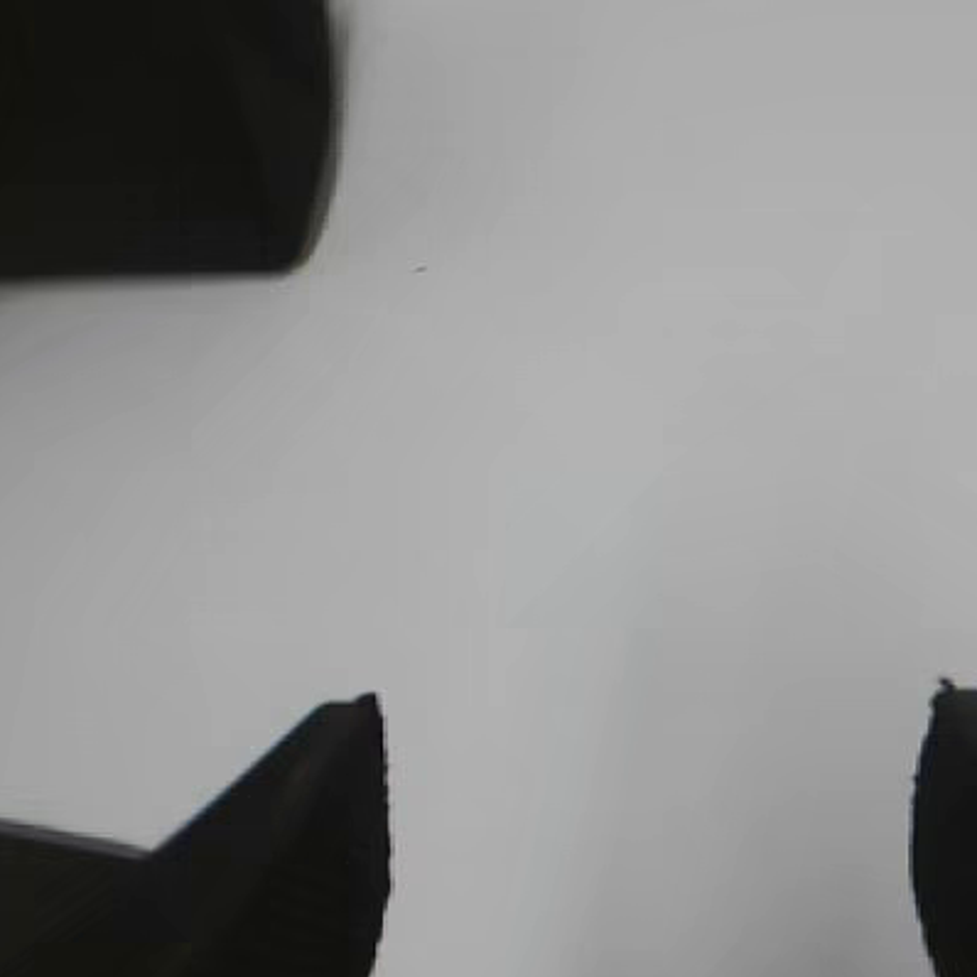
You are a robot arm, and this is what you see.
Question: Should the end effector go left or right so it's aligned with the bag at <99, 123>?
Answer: Left.

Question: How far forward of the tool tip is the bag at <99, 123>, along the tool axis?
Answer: 0.319 m.

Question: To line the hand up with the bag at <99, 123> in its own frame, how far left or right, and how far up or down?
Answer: Left by 0.174 m, then up by 0.035 m.

